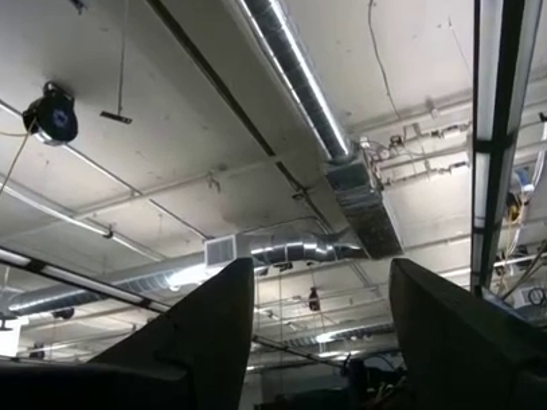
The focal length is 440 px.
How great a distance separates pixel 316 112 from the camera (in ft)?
8.344

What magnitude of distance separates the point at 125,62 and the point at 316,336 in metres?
4.203

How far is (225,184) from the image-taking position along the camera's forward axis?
3.544m

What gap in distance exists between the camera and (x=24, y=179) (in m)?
3.154

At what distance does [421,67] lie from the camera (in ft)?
8.820

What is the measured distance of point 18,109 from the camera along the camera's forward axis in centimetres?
257.3

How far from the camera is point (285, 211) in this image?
4051 mm

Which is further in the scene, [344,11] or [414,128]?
[414,128]

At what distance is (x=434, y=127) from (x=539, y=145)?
99.9 cm

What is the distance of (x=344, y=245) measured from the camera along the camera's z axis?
14.521 ft

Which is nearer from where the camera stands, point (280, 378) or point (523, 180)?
point (523, 180)

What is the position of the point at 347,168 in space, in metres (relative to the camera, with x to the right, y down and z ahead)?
(0.541, -0.266, 3.177)

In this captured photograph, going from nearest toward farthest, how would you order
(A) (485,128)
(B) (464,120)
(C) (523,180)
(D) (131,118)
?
1. (A) (485,128)
2. (D) (131,118)
3. (B) (464,120)
4. (C) (523,180)

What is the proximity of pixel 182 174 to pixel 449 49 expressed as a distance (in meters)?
2.042

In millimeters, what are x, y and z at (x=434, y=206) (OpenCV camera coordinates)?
(1499, 12, 4011)

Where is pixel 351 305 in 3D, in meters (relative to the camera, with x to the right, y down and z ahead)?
(1.003, 1.296, 5.593)

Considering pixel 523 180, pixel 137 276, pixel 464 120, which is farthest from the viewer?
pixel 137 276

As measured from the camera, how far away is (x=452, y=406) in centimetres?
7.5

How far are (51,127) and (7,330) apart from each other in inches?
137.43

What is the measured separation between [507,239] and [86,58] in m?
4.556

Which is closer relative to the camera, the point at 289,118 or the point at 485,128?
the point at 485,128

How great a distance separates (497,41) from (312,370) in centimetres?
487.0

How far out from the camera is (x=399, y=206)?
3968 millimetres
